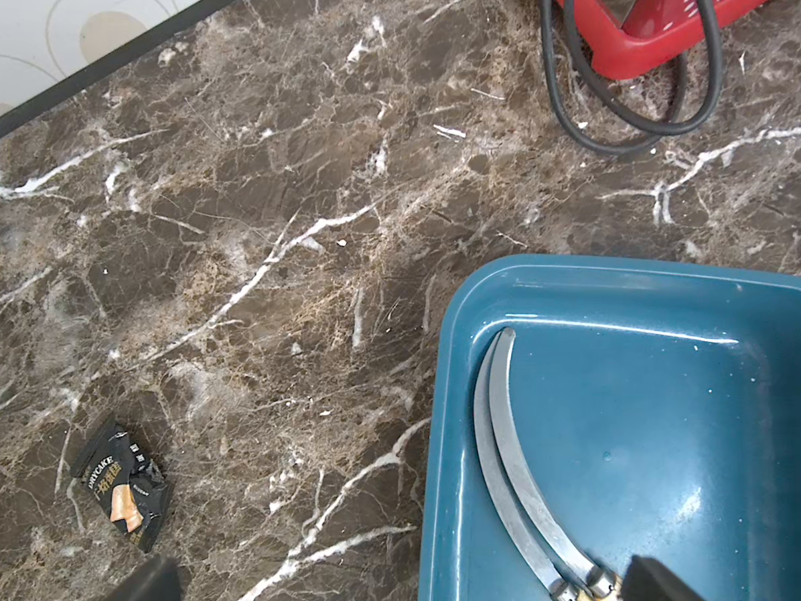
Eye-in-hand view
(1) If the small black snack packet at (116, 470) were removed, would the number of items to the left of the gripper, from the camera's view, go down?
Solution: yes
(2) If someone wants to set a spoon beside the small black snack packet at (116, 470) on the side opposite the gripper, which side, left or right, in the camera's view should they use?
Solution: left
